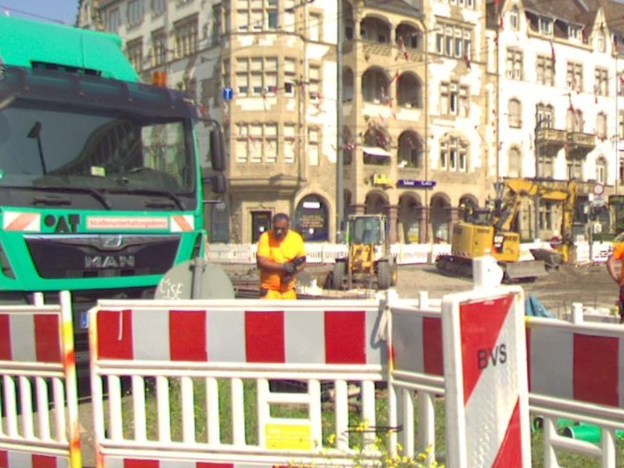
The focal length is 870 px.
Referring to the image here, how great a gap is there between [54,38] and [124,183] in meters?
4.42

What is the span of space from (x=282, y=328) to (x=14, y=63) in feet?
12.7

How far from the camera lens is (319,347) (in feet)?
37.1

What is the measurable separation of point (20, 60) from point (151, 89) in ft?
4.04

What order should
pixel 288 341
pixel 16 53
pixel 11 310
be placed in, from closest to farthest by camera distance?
pixel 11 310 < pixel 16 53 < pixel 288 341

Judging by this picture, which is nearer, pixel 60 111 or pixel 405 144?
pixel 60 111

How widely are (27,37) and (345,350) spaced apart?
21.9ft

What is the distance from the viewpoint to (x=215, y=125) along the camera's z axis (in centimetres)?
857

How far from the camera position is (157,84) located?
8341 mm

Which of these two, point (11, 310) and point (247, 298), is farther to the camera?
point (11, 310)

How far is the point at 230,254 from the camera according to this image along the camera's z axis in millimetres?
4335

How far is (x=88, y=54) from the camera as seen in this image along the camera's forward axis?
26.6 feet

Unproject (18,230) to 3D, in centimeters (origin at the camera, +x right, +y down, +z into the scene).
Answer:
(-226, -3, 702)

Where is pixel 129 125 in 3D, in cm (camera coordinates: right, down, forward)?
(-182, -107, 901)

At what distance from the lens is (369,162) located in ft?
176

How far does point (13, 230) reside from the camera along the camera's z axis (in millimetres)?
6991

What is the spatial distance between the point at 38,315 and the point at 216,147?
13.4 ft

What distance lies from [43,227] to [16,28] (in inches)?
74.4

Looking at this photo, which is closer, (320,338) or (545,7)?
(545,7)

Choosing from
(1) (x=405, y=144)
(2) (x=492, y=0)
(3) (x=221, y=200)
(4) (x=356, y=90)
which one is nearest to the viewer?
(2) (x=492, y=0)

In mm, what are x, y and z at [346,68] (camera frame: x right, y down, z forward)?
(2100, -9517, 51308)

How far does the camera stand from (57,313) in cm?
464

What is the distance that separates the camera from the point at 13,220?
23.0ft
